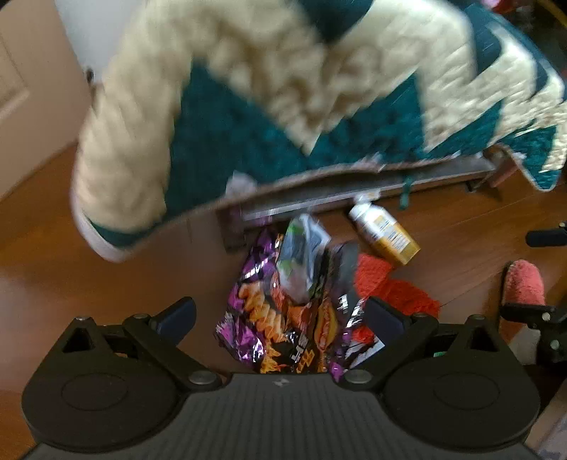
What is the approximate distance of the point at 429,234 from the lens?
46.3 centimetres

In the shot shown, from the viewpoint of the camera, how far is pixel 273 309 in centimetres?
34.1

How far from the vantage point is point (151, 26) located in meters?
0.082

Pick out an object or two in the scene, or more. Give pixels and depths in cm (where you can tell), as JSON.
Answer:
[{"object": "orange net", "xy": [390, 287]}, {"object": "silver wrapper", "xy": [301, 258], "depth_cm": 34.4}]

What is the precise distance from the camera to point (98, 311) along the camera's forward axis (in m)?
0.351

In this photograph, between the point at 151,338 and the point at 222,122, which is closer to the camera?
the point at 151,338

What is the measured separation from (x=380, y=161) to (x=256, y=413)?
0.251 meters

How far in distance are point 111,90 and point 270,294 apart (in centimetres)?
30.0

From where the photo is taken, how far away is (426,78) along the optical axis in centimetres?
14.5

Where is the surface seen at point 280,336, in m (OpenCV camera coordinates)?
(-0.003, 0.127, 0.326)

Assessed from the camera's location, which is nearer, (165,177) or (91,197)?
(91,197)

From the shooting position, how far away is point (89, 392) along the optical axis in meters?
0.044

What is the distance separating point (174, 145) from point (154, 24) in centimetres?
7.2

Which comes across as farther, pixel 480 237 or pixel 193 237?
pixel 480 237

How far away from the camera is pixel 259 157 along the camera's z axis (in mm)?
195

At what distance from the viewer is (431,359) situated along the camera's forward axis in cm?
6.2

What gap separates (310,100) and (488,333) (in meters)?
0.161

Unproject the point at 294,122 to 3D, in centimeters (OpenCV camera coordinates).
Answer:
(0.8, -8.0, 17.7)
